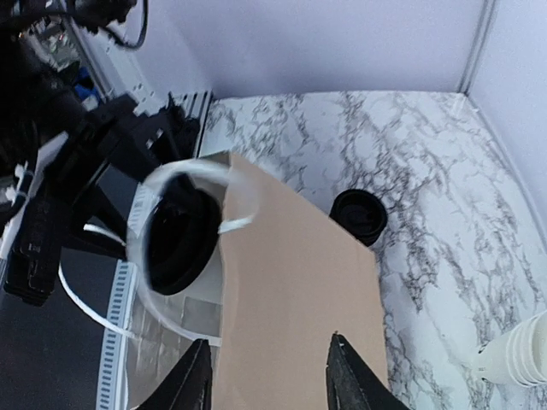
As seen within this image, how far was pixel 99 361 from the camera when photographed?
15.55 inches

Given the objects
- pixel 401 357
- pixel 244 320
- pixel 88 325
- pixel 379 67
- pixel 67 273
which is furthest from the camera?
pixel 379 67

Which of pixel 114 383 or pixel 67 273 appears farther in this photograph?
pixel 67 273

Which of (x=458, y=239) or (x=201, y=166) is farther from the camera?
(x=458, y=239)

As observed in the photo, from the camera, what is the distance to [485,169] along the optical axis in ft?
1.695

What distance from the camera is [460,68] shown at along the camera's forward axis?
2.111 feet

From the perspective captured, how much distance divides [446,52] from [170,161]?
0.777 m

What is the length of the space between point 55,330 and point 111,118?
0.510m

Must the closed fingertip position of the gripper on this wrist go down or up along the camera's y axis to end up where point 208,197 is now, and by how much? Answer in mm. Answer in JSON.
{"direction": "up", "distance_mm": 56}

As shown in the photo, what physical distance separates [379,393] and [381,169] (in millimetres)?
539

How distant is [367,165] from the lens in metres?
0.556

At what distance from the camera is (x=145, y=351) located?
0.672 feet

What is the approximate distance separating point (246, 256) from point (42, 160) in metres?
0.143

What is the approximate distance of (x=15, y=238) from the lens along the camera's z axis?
9.5cm

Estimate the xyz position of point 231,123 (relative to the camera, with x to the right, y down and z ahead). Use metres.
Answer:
(-0.083, -0.186, 0.671)

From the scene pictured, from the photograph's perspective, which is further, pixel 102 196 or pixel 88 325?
pixel 88 325

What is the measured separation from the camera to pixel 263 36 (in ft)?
2.059

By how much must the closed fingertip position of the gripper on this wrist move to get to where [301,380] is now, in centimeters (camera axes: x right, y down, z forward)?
(2.3, 7.0, 8.3)

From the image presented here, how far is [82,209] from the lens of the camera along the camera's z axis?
0.646ft

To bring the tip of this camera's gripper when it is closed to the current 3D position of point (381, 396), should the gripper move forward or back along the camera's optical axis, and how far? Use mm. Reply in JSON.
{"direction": "back", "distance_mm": 37}

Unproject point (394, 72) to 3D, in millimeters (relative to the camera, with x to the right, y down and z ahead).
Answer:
(342, -350, 686)

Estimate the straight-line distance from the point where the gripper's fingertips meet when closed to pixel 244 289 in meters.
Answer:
0.080

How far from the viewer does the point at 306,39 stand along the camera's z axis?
63.0cm

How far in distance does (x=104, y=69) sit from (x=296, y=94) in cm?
52.5

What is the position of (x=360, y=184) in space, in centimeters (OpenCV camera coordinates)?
(17.5, -3.4, 53.1)

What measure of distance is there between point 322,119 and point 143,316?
56.2cm

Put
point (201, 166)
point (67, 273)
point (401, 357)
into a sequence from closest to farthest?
point (201, 166)
point (401, 357)
point (67, 273)
